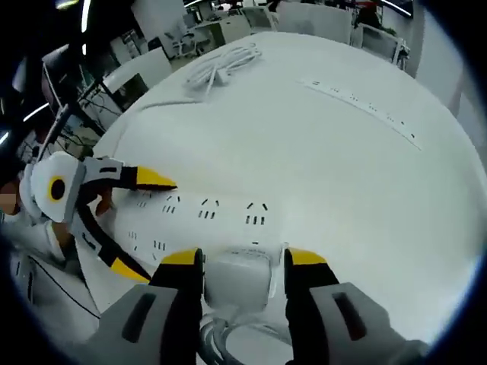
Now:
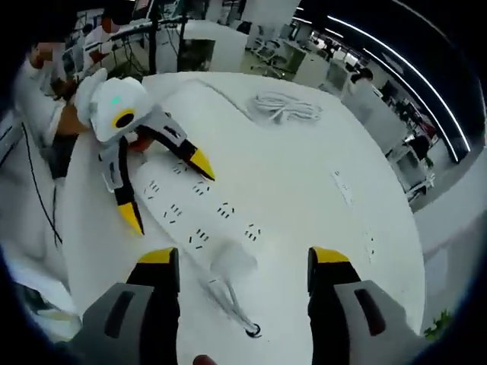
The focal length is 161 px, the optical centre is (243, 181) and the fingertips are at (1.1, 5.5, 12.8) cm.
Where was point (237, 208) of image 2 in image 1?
[221, 197]
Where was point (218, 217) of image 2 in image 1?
[202, 223]
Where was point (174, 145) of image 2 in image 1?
[117, 180]
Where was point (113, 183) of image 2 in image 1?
[95, 251]
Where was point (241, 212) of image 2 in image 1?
[228, 197]
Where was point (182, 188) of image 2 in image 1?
[154, 217]
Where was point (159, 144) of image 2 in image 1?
[117, 189]
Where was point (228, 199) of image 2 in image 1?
[206, 194]
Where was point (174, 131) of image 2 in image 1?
[111, 167]
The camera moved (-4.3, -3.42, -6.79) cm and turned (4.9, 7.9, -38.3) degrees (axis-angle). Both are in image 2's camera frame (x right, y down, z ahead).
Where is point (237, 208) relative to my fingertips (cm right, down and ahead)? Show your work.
In image 1: (221, 197)
Lens distortion: small
Without the rotation = (221, 197) rotated by (-4.9, -7.9, 38.3) degrees = (189, 186)
Disparity in x = 189 − 237 = -48 px
Pixels from centre = 189 − 243 = -54 px
Depth = (focal length × move right − pixels from centre × move ahead) ÷ disparity = (161 × (-4.3) − (-54) × (-6.79)) ÷ (-48) = (-692.3 − 366.66) ÷ (-48) = -1058.96 ÷ (-48) = 22.1 cm
Right of the camera = (x − centre x) × depth ÷ focal length = (237 − 243) × 22.1 ÷ 161 = -0.8 cm
Down from the camera = (y − centre y) × depth ÷ focal length = (208 − 181) × 22.1 ÷ 161 = 3.7 cm
From the fingertips = (right, down, depth) − fingertips = (-0.8, 3.7, 22.1) − (1.1, 5.5, 12.8) = (-1.9, -1.8, 9.3) cm
Between the fingers? no
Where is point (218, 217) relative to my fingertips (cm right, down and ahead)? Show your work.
In image 1: (202, 223)
Lens distortion: small
Without the rotation = (202, 223) rotated by (-4.9, -7.9, 38.3) degrees = (154, 195)
Disparity in x = 154 − 218 = -64 px
Pixels from centre = 154 − 243 = -89 px
Depth = (focal length × move right − pixels from centre × move ahead) ÷ disparity = (161 × (-4.3) − (-89) × (-6.79)) ÷ (-64) = (-692.3 − 604.31) ÷ (-64) = -1296.61 ÷ (-64) = 20.3 cm
Right of the camera ≈ -3.3 cm
Down from the camera ≈ 4.6 cm
From the fingertips = (right, down, depth) − fingertips = (-3.3, 4.6, 20.3) − (1.1, 5.5, 12.8) = (-4.4, -0.9, 7.5) cm
Between the fingers? no
